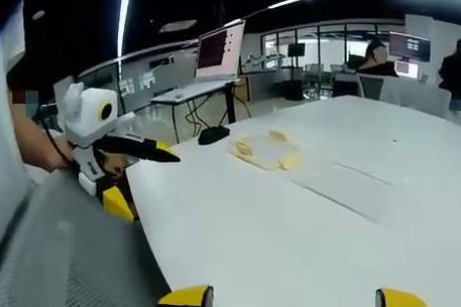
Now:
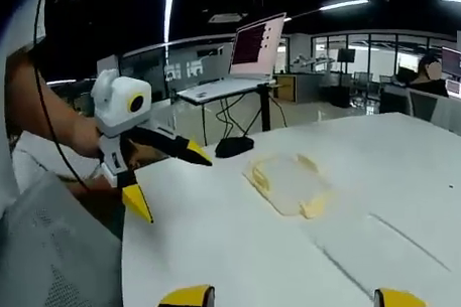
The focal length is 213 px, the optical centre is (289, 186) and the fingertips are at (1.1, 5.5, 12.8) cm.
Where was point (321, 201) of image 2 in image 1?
[293, 158]
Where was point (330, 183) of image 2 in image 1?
[298, 146]
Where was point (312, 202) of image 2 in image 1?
[287, 159]
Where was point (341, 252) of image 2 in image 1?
[317, 185]
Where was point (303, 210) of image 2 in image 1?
[281, 165]
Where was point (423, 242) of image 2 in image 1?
[380, 176]
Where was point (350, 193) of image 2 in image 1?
[315, 151]
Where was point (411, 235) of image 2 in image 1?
[371, 172]
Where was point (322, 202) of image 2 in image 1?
[294, 159]
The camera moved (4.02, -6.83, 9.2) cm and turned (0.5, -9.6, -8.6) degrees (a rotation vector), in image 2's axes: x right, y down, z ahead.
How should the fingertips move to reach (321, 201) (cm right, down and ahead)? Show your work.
Match in image 1: (293, 158)
Lens distortion: small
With the camera's turn undone = (293, 158) rotated by (-0.5, 9.6, 8.6) degrees = (333, 163)
Shift in y = 163 - 201 = -38 px
Pixels from centre = 163 - 186 = -23 px
Depth = (focal length · move down - pixels from centre · move ahead) / shift = (213 · (-6.83) - (-23) · 9.2) / (-38) = (-1454.79 - (-211.6)) / (-38) = -1243.19 / (-38) = 32.7 cm
Right of the camera = (x - centre x) · depth / focal length = (321 - 289) · 32.7 / 213 = 4.9 cm
Down from the camera = (y - centre y) · depth / focal length = (201 - 186) · 32.7 / 213 = 2.3 cm
From the fingertips = (right, down, depth) - fingertips = (4.9, 2.3, 32.7) - (1.1, 5.5, 12.8) = (3.8, -3.2, 19.9) cm
Between the fingers? no
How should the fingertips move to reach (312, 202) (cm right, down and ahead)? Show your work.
Match in image 1: (287, 159)
Lens distortion: small
With the camera's turn undone = (287, 159) rotated by (-0.5, 9.6, 8.6) degrees = (327, 163)
Shift in y = 163 - 202 = -39 px
Pixels from centre = 163 - 186 = -23 px
Depth = (focal length · move down - pixels from centre · move ahead) / shift = (213 · (-6.83) - (-23) · 9.2) / (-39) = (-1454.79 - (-211.6)) / (-39) = -1243.19 / (-39) = 31.9 cm
Right of the camera = (x - centre x) · depth / focal length = (312 - 289) · 31.9 / 213 = 3.4 cm
Down from the camera = (y - centre y) · depth / focal length = (202 - 186) · 31.9 / 213 = 2.4 cm
From the fingertips = (right, down, depth) - fingertips = (3.4, 2.4, 31.9) - (1.1, 5.5, 12.8) = (2.3, -3.1, 19.1) cm
Between the fingers? no
